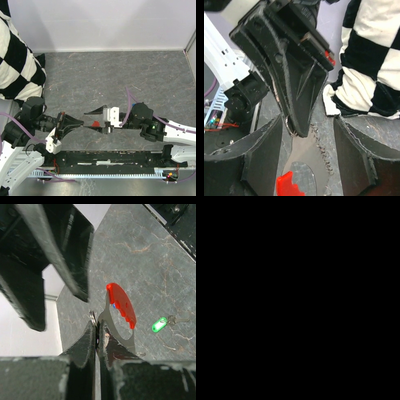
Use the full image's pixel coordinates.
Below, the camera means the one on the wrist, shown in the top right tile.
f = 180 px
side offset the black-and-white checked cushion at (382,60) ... 8.4 inches to the right
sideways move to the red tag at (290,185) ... 0.7 inches to the left
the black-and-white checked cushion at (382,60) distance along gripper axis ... 12.7 inches
